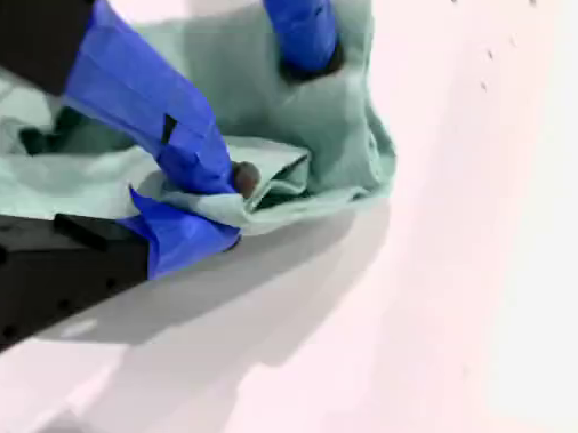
Q: What distance is the spot at 248,242 from the camera at?
A) 99 millimetres B) 370 millimetres C) 192 millimetres
A: C
Q: Estimate depth: the spot at 250,249.
A) 191 millimetres B) 360 millimetres
A: A
Q: What's the camera's distance to the spot at 479,65?
A) 97 millimetres B) 141 millimetres C) 297 millimetres D) 205 millimetres
A: D
Q: Between the spot at 522,66 and the spot at 479,65, what's the distance in mm?
A: 16 millimetres
Q: Depth reading at the spot at 392,85?
A) 210 millimetres B) 295 millimetres C) 106 millimetres D) 149 millimetres
A: A
Q: Can you tell me whether the spot at 261,248 or the spot at 393,46 is closer to the camera?
A) the spot at 261,248 B) the spot at 393,46
A: A
Q: depth of the spot at 522,66
A) 200 millimetres B) 129 millimetres
A: A
